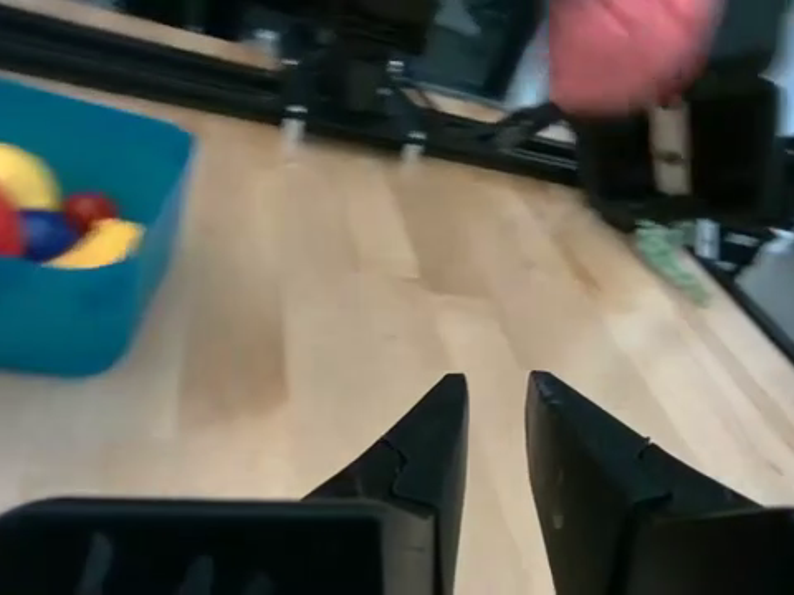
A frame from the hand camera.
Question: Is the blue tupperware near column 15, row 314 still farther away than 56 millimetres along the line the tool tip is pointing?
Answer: Yes

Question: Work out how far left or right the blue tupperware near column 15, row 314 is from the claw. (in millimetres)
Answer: left by 166

